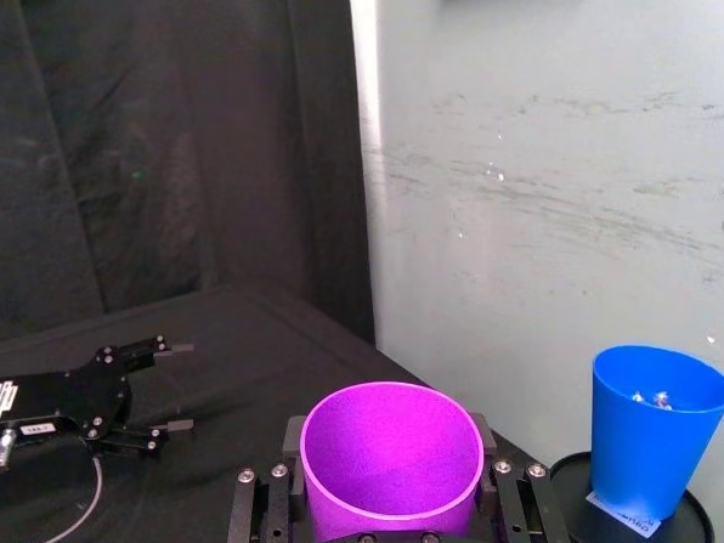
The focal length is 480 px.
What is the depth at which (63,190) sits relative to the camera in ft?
2.238

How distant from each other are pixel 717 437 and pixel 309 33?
0.825 meters

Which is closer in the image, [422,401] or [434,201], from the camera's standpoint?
[422,401]

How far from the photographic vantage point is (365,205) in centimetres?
101.6

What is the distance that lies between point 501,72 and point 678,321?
40.8 cm

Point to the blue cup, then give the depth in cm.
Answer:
(656, 426), 23.2 cm

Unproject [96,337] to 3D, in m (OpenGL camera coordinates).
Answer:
(-0.392, -0.097, -0.692)

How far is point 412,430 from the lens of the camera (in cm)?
16.1

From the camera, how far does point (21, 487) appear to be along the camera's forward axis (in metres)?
0.421

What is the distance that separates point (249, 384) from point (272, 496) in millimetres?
454

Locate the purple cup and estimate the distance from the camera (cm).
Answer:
[389,463], 16.5 cm

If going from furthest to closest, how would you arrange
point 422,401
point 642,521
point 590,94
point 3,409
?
point 590,94 → point 3,409 → point 642,521 → point 422,401

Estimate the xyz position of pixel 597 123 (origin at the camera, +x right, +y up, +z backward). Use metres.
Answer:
(0.288, 0.182, -0.592)

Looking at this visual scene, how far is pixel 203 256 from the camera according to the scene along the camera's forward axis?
0.841 m

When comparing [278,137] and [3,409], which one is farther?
[278,137]

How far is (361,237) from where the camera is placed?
1030 millimetres

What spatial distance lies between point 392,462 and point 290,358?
468 millimetres

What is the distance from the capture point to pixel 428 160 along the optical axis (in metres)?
0.879

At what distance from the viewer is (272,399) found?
538mm
